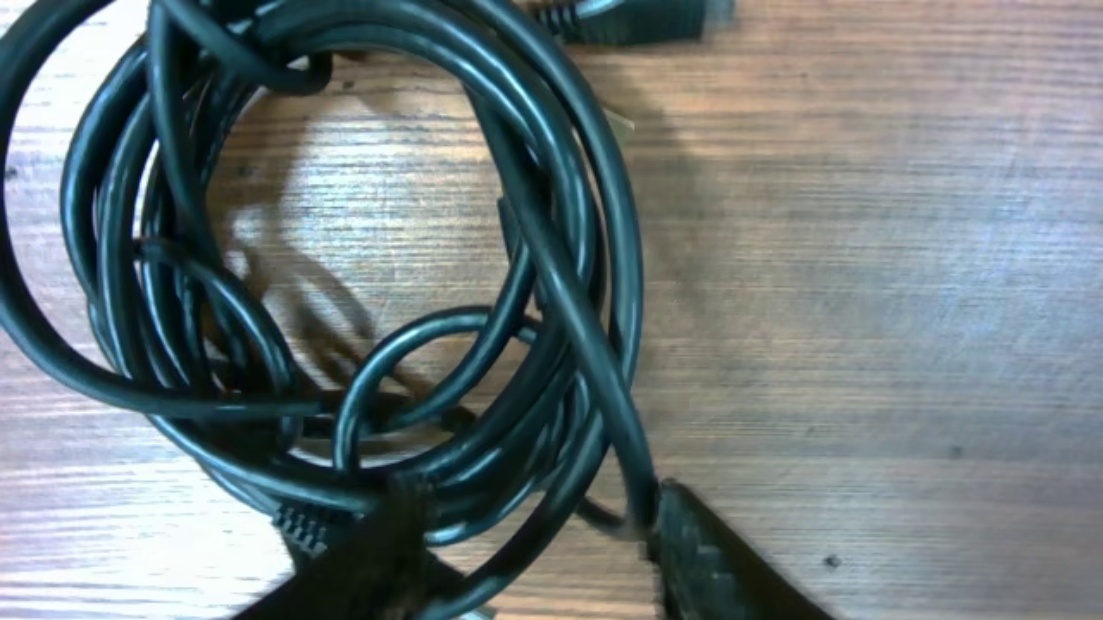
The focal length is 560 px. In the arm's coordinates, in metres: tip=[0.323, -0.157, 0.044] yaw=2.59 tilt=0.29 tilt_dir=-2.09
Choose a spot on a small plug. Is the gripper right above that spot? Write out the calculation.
Small plug: pixel (604, 28)
Spot straight below the gripper: (548, 472)
Gap right in the picture ≈ 0.011 m
Gap up in the picture ≈ 0.093 m
Picture right, in the arm's axes = (cos(yaw), sin(yaw)) = (cos(2.59), sin(2.59)) = (-0.852, 0.524)
Picture up, in the arm's axes = (-sin(yaw), cos(yaw)) = (-0.524, -0.852)
Move = gap right × picture right + gap up × picture up = 0.011 × (-0.852, 0.524) + 0.093 × (-0.524, -0.852) = (-0.058, -0.073) m
Target = tip + move = (0.323, -0.157) + (-0.058, -0.073) = (0.265, -0.230) m
Distance to move = √((-0.058)² + (-0.073)²) = 0.093 m
Lined up (within 0.02 m)? 0.093 ≥ 0.02, so no
